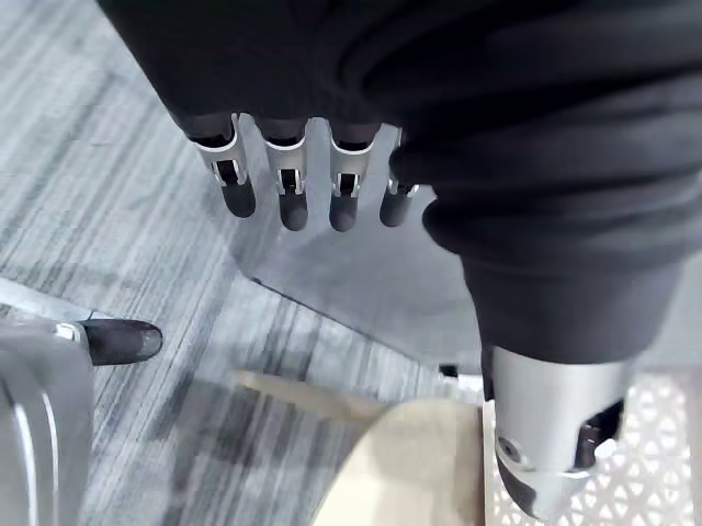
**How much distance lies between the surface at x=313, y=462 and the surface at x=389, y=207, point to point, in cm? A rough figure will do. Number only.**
59

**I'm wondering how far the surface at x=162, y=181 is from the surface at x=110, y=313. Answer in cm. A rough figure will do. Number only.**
23

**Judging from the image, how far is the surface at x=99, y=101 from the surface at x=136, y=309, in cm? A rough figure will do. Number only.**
34

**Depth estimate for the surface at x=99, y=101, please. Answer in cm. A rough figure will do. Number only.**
53

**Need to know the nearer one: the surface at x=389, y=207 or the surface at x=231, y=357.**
surface at x=389, y=207

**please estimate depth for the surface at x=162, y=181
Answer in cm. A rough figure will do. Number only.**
56

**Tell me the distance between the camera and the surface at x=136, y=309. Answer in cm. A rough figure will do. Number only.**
51

